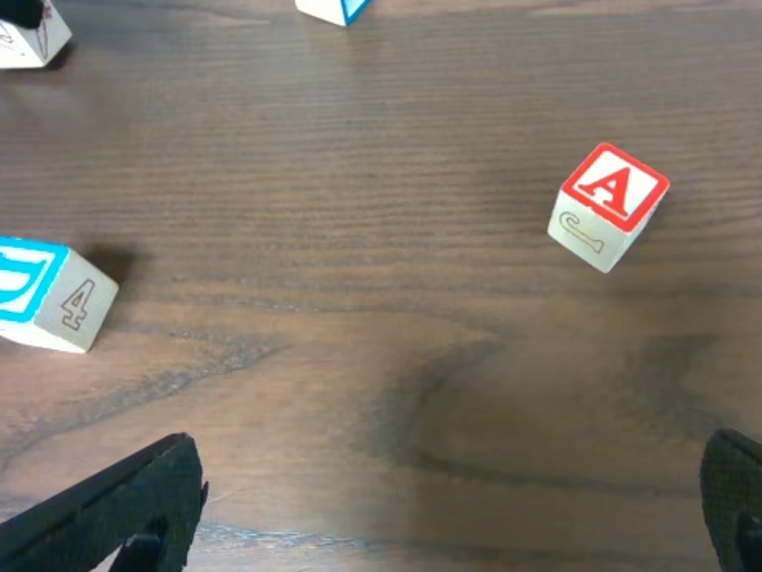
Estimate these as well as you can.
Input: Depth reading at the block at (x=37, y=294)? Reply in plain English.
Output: The block at (x=37, y=294) appears at a camera distance of 16.8 cm.
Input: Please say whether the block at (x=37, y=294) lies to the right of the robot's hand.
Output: No.
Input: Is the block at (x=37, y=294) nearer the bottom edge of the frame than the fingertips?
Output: No.
